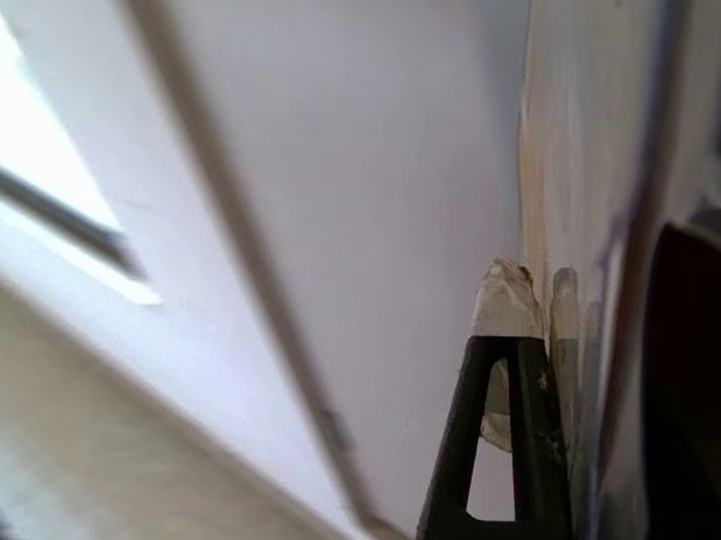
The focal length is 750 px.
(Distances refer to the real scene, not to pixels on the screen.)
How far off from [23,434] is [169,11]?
1.783 meters

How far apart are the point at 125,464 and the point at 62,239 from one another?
0.618 metres

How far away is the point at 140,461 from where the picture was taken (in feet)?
6.712

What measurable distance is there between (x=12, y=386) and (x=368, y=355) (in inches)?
71.49

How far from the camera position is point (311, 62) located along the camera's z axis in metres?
0.704

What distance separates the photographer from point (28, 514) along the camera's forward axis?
79.88 inches

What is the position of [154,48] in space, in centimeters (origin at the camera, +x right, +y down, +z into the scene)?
(-21.4, -23.6, 88.2)

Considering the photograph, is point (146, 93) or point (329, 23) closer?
point (329, 23)

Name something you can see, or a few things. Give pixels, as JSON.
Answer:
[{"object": "card", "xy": [593, 129]}]

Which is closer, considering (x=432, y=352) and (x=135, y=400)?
(x=432, y=352)

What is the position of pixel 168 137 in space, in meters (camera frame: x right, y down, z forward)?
(-0.219, -0.153, 0.959)

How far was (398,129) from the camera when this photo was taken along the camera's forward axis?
2.187ft

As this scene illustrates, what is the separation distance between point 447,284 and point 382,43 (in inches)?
9.68

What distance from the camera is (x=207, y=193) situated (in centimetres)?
98.6

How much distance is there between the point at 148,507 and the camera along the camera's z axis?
1910 millimetres

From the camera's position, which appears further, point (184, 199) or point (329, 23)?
point (184, 199)

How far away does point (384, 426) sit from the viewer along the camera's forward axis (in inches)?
43.91

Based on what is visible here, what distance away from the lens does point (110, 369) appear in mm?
2371
